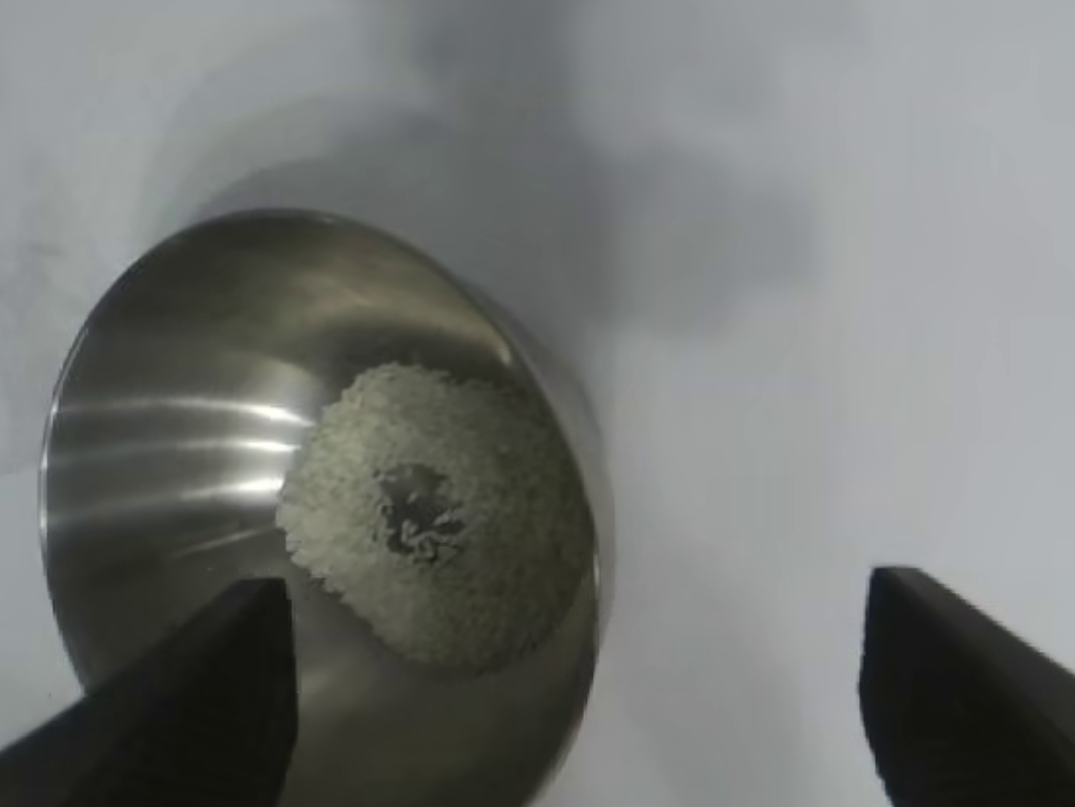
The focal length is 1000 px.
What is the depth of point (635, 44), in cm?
33.6
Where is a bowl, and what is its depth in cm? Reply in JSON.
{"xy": [210, 357], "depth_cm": 34.0}
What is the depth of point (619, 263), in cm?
34.0
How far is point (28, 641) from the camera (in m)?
0.44
